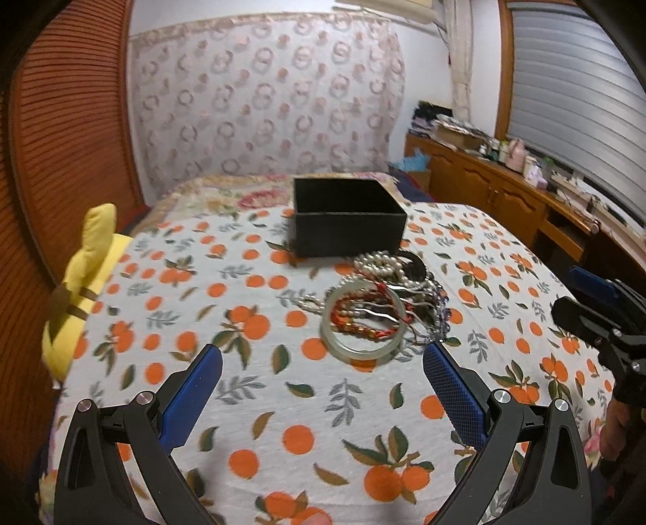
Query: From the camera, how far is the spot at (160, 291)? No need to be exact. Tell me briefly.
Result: Estimated at 9 inches.
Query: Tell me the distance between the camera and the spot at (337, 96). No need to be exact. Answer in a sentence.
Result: The camera is 66 inches from the spot at (337, 96).
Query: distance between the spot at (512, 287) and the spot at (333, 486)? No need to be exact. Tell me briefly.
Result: Roughly 12 inches in a straight line.
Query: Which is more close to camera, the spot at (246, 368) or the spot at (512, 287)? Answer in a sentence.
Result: The spot at (246, 368) is closer.
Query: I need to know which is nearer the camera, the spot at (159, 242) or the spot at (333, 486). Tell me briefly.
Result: Closer: the spot at (333, 486)
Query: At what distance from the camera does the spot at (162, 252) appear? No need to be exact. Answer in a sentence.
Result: It's roughly 11 inches from the lens.
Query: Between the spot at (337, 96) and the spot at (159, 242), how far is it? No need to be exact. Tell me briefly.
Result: Somewhere around 80 inches.
